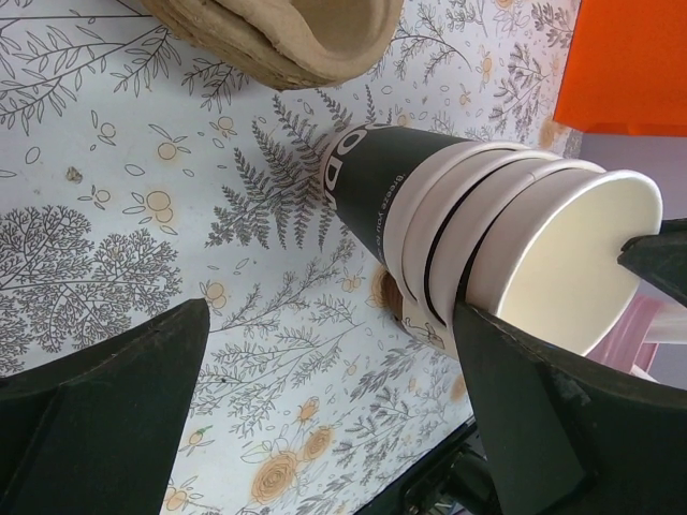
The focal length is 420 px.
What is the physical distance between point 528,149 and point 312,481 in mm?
306

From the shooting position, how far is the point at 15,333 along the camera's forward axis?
0.579ft

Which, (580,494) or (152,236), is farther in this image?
(152,236)

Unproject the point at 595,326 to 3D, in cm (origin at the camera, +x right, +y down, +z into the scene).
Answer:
(11.2, 2.8, 18.0)

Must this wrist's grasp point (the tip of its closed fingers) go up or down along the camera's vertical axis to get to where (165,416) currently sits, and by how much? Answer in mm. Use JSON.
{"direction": "down", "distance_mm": 24}

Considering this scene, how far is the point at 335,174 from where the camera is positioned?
0.232 meters

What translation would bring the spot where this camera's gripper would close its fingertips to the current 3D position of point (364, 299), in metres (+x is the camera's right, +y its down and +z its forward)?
(0.024, 0.012, 0.178)

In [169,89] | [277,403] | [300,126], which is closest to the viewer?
[169,89]

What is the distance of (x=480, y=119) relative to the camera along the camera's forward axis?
14.53 inches

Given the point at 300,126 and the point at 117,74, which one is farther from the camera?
the point at 300,126

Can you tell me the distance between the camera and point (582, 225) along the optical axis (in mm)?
163

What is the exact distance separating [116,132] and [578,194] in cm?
18.1

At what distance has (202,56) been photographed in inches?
7.79

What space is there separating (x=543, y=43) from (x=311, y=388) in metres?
0.394

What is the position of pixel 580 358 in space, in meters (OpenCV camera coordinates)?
(0.055, 0.022, 0.093)

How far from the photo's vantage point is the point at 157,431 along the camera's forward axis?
0.353 feet

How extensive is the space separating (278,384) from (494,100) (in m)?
0.307

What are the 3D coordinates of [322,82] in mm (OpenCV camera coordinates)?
(-5, -70, 163)

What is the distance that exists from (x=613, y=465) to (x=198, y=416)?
23.2 centimetres

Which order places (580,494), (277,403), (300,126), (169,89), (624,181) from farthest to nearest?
(277,403), (300,126), (169,89), (624,181), (580,494)

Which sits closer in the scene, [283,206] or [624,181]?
[624,181]

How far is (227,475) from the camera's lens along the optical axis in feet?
0.916

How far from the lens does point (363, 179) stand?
0.661 feet

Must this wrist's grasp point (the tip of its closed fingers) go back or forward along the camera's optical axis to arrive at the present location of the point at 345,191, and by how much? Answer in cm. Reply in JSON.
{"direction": "forward", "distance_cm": 7.0}

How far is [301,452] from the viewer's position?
32.5cm

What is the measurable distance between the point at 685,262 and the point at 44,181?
25.2 centimetres

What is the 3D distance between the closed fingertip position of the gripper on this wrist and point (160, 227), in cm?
10.8
